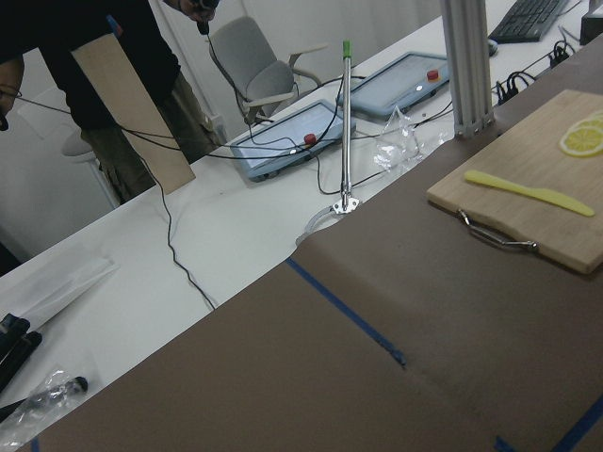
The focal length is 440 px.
Give me the range from the camera to the point at 478,271. Roughly is fine. Answer: Roughly 55cm.
Distance, the point at 416,200 to the point at 249,352? Roughly is fine. Answer: Roughly 36cm.
does the point at 171,243 exceed 200cm in distance from the camera Answer: No.
From this vantage point, how far off is the point at 544,287? Roughly is fine. Answer: Roughly 50cm.
